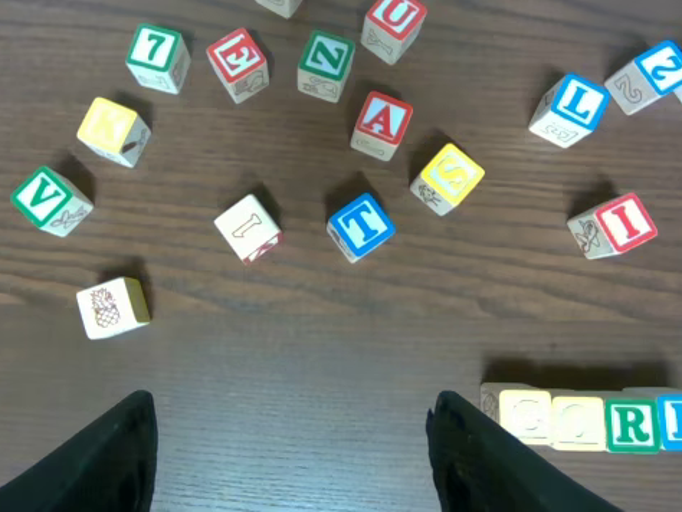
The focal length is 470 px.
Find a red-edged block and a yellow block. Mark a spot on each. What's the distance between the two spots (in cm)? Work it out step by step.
Red-edged block: pixel (623, 217), depth ~ 28.3 cm
Yellow block: pixel (453, 173), depth ~ 28.8 cm
Difference across the image ~ 10.6 cm
Depth difference = 28.8 - 28.3 = 0.5 cm
Straight-line distance = sqrt(difference across the image**2 + depth difference**2) = sqrt(10.6**2 + 0.5**2) = 10.6 cm
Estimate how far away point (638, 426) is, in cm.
26.7
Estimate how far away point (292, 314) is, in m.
0.308
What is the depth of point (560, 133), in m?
0.307
